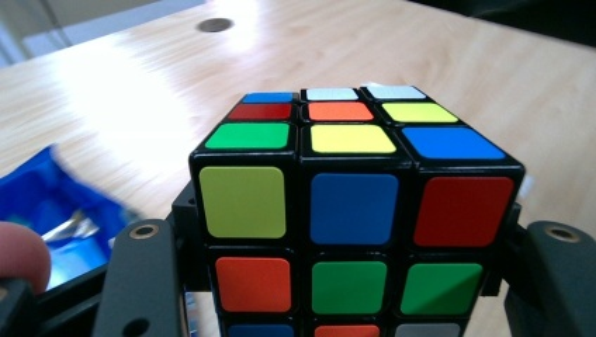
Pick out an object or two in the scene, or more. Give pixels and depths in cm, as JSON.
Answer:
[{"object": "counter", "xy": [141, 84], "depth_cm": 31.6}, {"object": "cube", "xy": [352, 204], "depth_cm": 6.1}]

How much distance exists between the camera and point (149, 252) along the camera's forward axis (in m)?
0.066

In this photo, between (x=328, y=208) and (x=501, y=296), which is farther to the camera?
(x=501, y=296)

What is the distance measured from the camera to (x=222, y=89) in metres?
0.307

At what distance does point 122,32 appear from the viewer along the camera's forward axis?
1.348 feet

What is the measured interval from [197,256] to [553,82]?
0.374m

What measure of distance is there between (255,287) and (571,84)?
1.231ft

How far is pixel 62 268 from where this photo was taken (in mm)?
153

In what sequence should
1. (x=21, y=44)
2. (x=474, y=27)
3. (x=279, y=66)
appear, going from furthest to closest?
(x=21, y=44) > (x=474, y=27) > (x=279, y=66)

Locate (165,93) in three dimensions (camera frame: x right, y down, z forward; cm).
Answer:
(-13.3, -7.5, 30.4)

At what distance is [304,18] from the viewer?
0.424m

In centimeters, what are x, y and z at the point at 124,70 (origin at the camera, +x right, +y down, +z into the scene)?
(-19.4, -10.9, 33.9)

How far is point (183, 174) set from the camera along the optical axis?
0.228 meters

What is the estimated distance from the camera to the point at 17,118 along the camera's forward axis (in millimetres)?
282

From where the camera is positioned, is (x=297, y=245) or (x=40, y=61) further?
(x=40, y=61)

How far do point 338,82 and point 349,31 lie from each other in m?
0.123

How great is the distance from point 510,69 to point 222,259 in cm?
37.1

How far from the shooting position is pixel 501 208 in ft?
0.198
